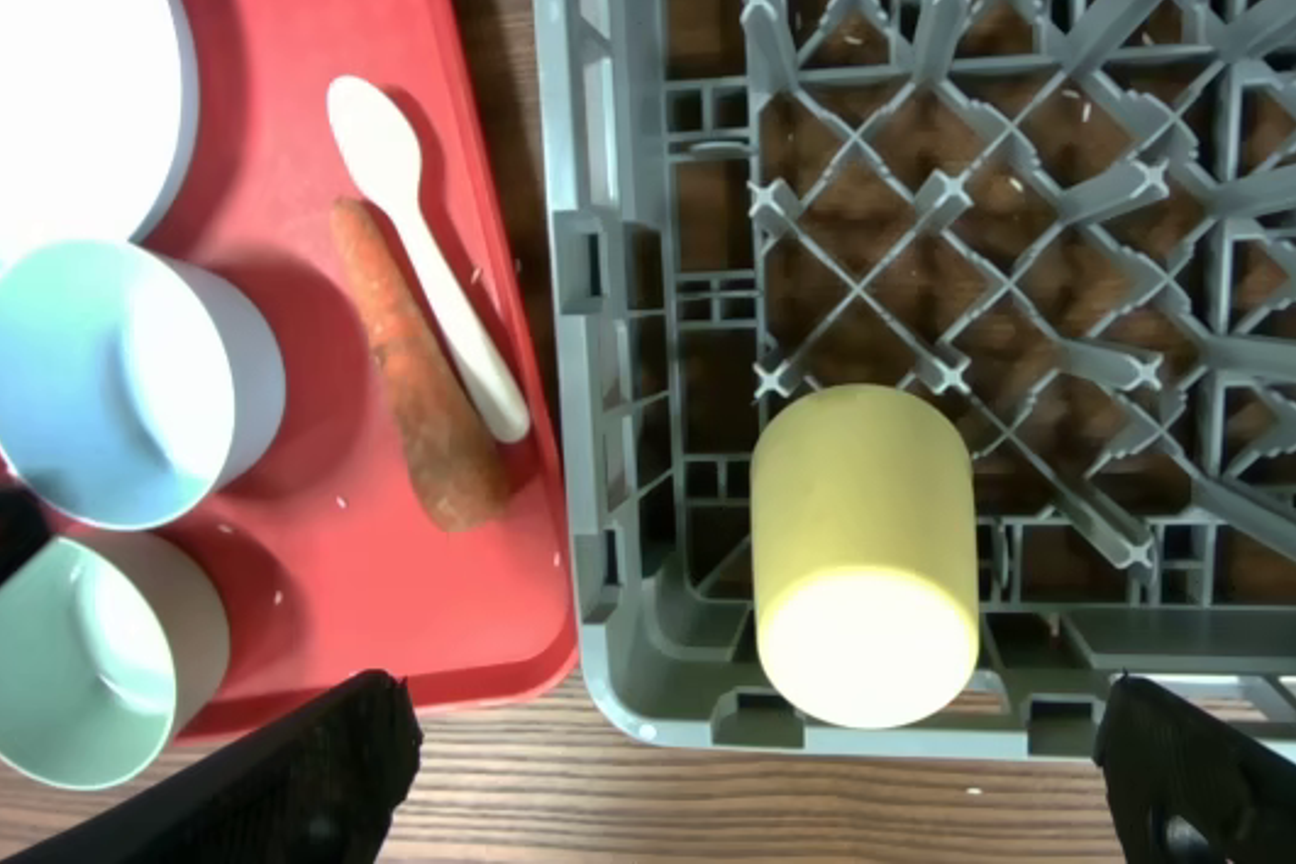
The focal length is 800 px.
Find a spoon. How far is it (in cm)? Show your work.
Position in the image: (377, 140)
Endpoints: (350, 77), (500, 441)
Apparent span = sqrt((500 - 350)^2 + (441 - 77)^2) = 394 px
Real span ≈ 15.7 cm
Distance from the camera = focal length * real span / apparent span = 800 * 15.7 / 394 = 31.9 cm
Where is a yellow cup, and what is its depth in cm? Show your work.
Position in the image: (865, 496)
Endpoints: (859, 386), (869, 725)
Apparent span = sqrt((869 - 859)^2 + (725 - 386)^2) = 339 px
Real span ≈ 9.2 cm
Distance from the camera = focal length * real span / apparent span = 800 * 9.2 / 339 = 21.7 cm
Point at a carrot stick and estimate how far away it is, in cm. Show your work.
Position in the image: (447, 445)
Endpoints: (332, 223), (482, 522)
Apparent span = sqrt((482 - 332)^2 + (522 - 223)^2) = 335 px
Real span ≈ 13.8 cm
Distance from the camera = focal length * real span / apparent span = 800 * 13.8 / 335 = 33.0 cm
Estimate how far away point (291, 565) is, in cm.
36.8
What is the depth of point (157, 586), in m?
0.341
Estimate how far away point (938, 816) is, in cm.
34.7
